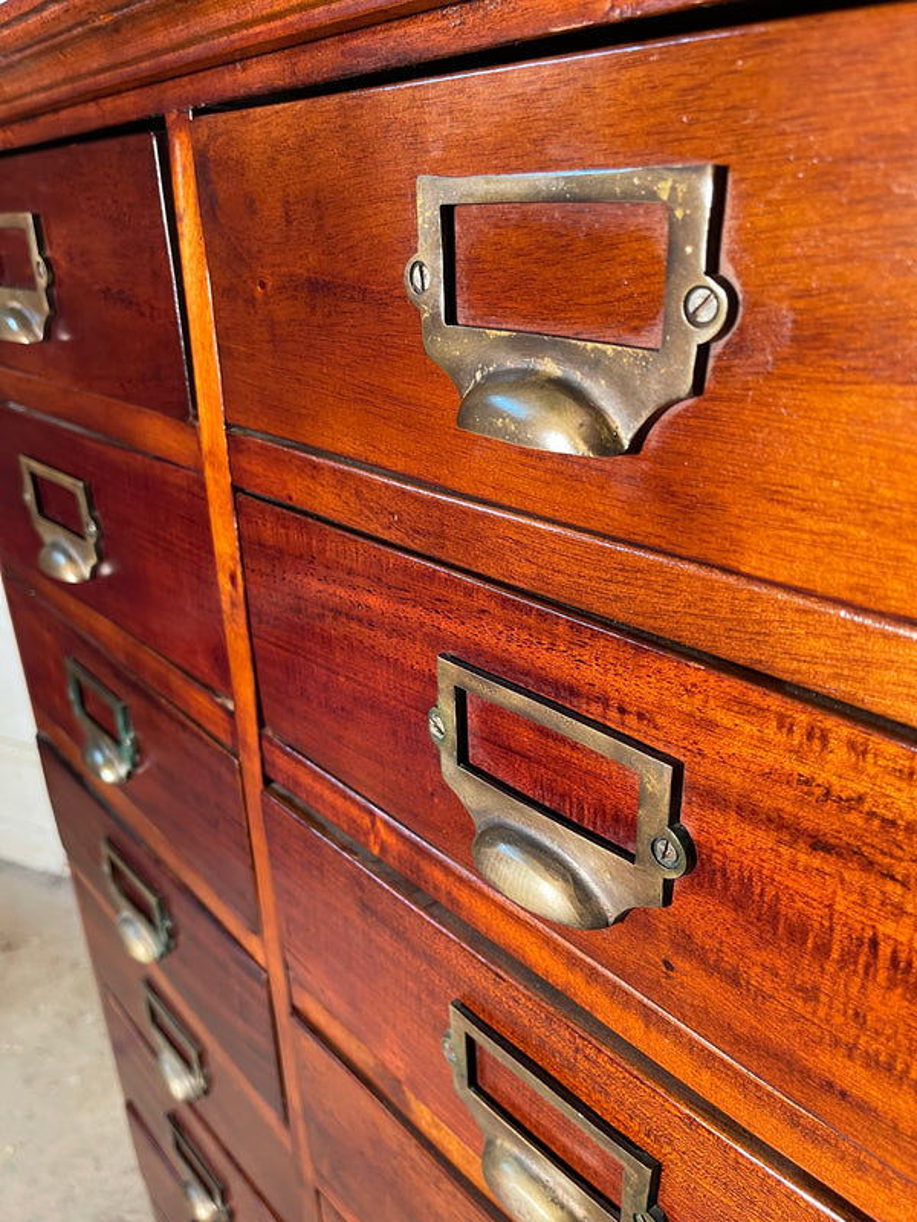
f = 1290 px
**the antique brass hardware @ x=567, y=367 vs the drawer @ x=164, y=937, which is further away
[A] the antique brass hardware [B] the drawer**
[B]

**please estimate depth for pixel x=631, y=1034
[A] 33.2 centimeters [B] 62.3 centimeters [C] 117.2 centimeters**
[A]

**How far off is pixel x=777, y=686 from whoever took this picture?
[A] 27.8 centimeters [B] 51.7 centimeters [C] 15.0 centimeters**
[A]

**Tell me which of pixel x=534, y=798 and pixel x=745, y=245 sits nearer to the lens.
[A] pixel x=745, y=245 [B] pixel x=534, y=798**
[A]

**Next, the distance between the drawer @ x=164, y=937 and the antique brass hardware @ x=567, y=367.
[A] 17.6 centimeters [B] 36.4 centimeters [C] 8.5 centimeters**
[B]

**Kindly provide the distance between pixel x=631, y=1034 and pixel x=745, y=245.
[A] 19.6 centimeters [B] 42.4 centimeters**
[A]

